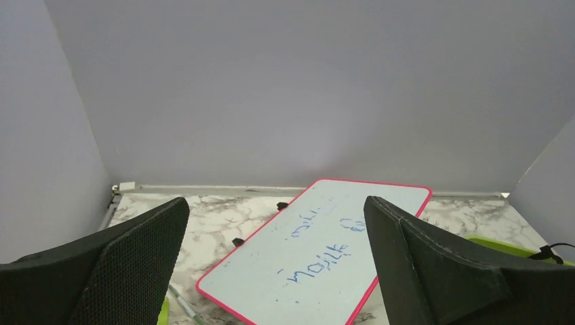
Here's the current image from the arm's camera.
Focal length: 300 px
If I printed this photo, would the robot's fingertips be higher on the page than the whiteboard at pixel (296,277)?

Yep

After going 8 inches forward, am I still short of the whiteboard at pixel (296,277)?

Nope

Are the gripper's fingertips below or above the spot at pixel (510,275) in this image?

Above

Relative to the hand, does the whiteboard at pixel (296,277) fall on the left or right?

right

